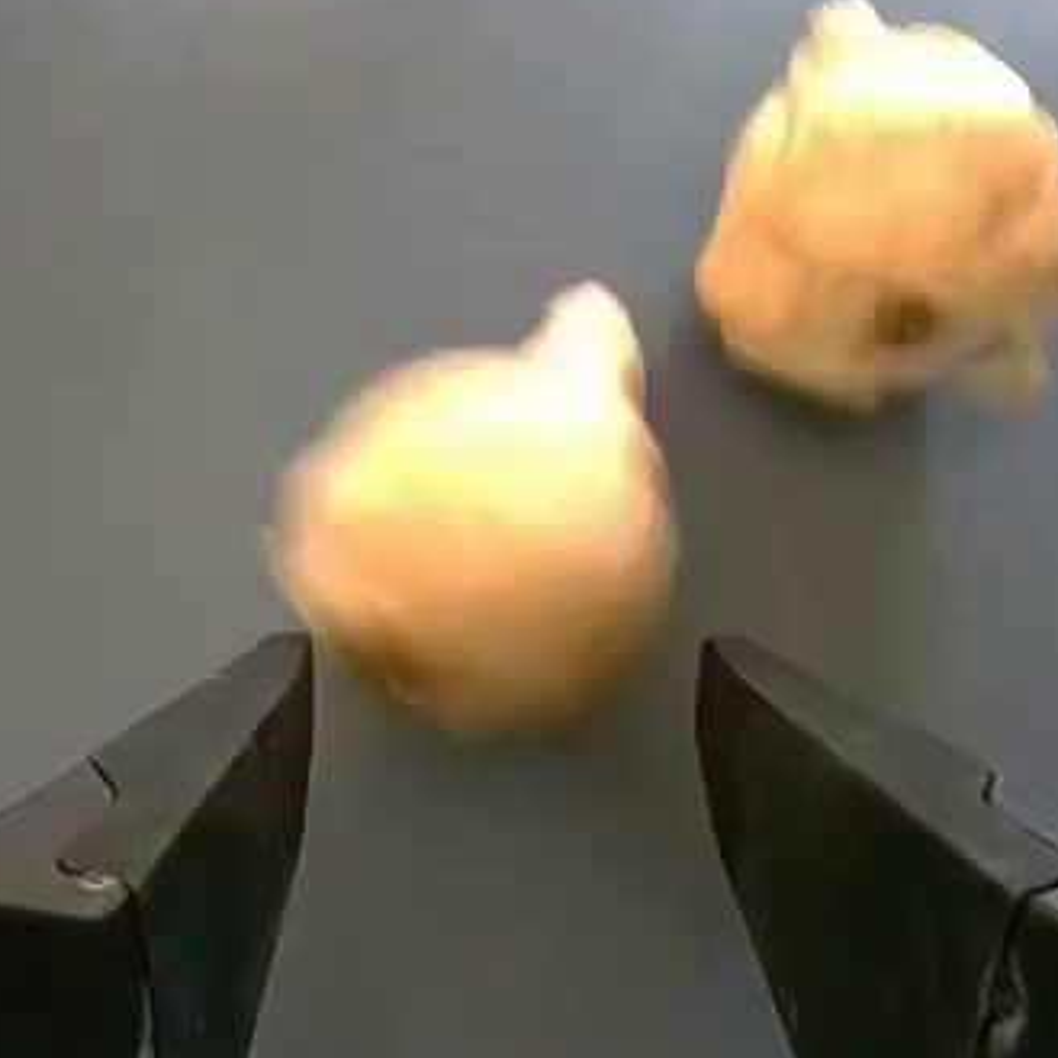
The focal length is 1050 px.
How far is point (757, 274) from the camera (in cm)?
12.5
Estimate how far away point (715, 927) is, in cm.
11.7
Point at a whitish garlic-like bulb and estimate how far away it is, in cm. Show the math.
Position in the image: (902, 255)
Edges: (839, 403), (985, 49)
Apparent span = √((985 − 839)² + (403 − 49)²) = 383 px
Actual span ≈ 4.3 cm
Depth = focal length × actual span ÷ apparent span = 1050 × 4.3 ÷ 383 = 11.8 cm
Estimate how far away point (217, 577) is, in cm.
13.5
